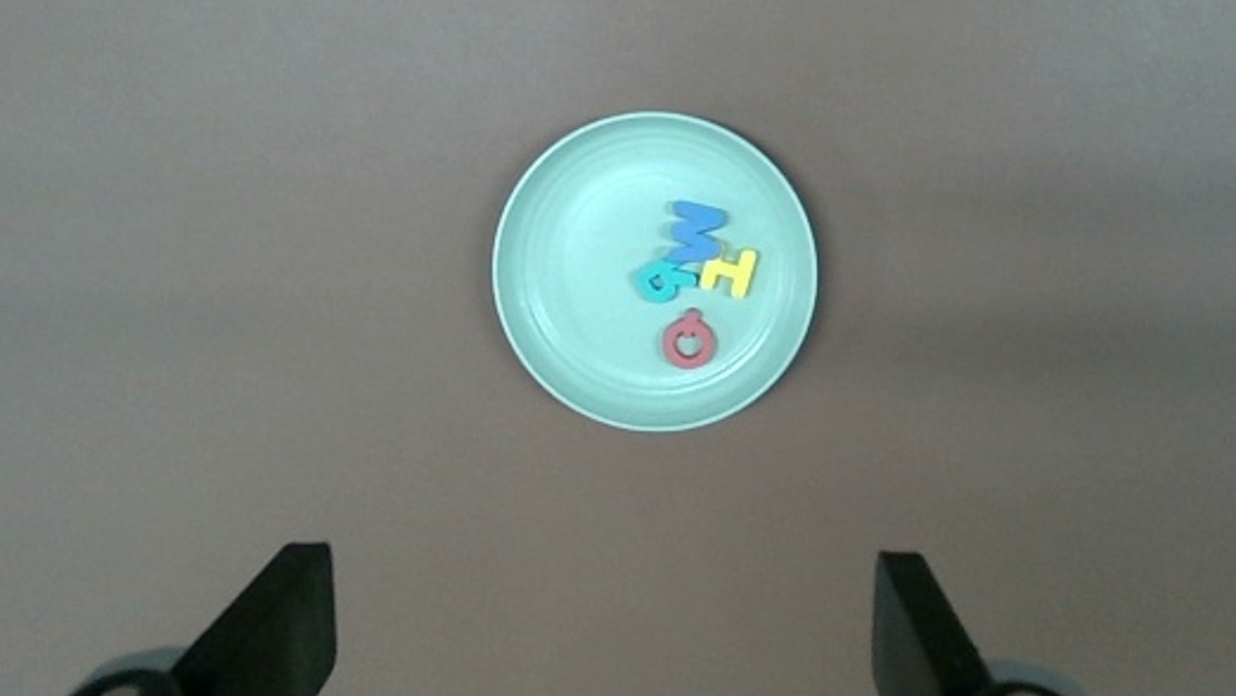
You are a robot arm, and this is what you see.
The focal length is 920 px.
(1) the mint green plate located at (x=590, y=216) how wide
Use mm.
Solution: 198 mm
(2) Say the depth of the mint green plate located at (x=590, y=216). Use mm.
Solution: 581 mm
